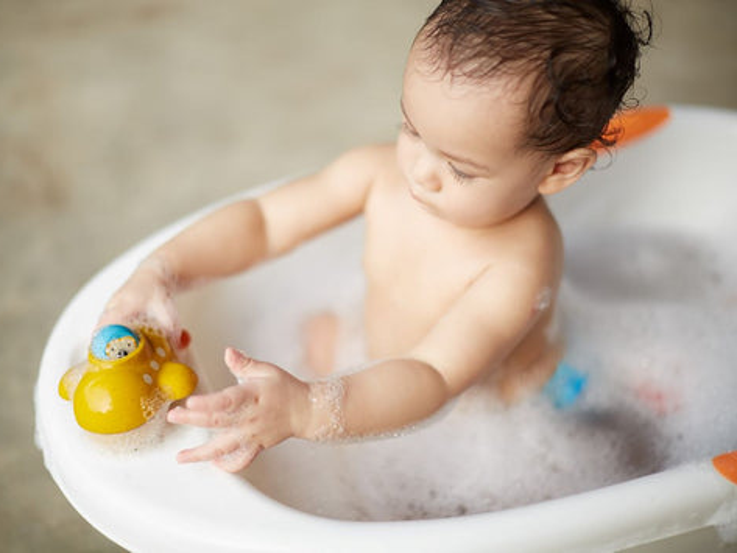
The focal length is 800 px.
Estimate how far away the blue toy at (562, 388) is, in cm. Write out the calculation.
Edges: (579, 369), (554, 407)
True span ≈ 6.2 cm
Apparent span = √((579 - 554)² + (407 - 369)²) = 45 px
Distance = focal length × true span / apparent span = 800 × 6.2 / 45 = 110.2 cm
